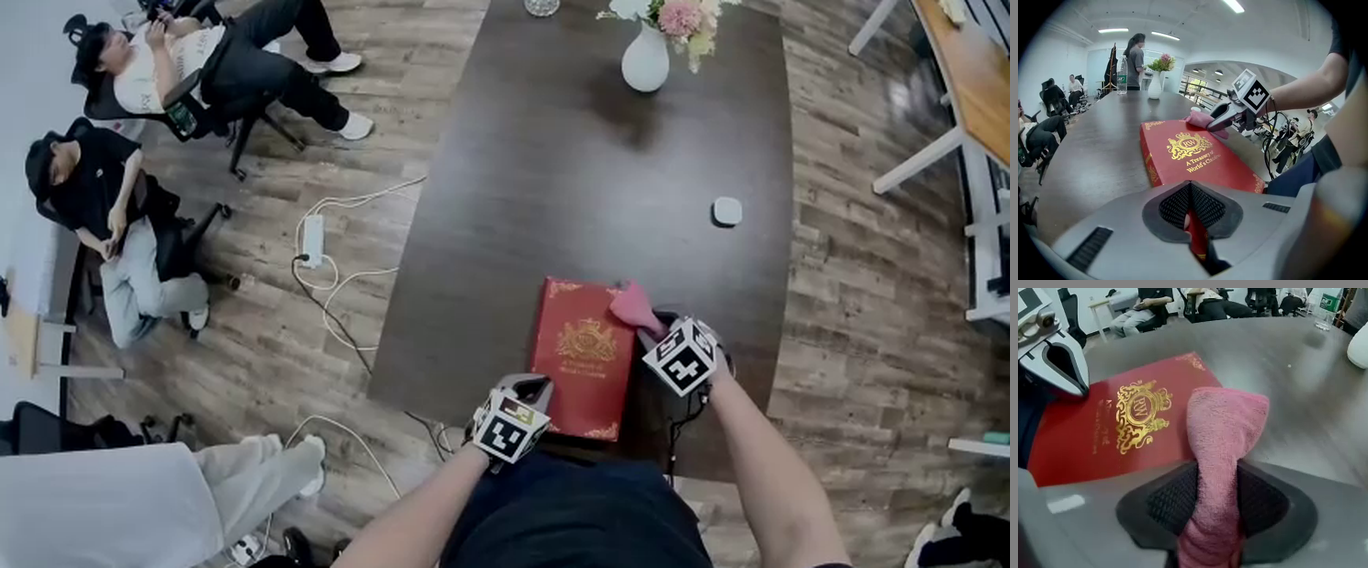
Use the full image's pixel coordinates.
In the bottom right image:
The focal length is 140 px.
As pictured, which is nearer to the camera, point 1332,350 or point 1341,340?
point 1332,350

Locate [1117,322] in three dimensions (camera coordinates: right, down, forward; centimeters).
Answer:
(-93.9, -114.8, 124.2)

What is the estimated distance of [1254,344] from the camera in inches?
11.60

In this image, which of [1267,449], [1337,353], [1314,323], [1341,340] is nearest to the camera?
[1267,449]

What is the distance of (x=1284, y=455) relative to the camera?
0.502 feet

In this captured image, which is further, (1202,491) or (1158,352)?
(1158,352)

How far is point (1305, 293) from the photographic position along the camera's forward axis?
154.9 cm

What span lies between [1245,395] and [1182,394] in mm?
82

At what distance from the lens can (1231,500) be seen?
103 millimetres

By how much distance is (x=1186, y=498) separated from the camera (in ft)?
0.32

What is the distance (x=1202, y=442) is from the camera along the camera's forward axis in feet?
0.36

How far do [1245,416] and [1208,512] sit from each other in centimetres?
8.2

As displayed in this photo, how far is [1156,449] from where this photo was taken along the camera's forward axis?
134mm

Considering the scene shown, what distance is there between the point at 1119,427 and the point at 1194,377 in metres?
0.11

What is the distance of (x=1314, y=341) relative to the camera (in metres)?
0.29

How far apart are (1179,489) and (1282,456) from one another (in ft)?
0.44

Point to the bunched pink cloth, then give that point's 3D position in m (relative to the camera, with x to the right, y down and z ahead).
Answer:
(1216,433), at (0.018, 0.005, 0.107)

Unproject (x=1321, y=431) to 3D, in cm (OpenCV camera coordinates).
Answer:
(18.8, 1.7, 15.6)
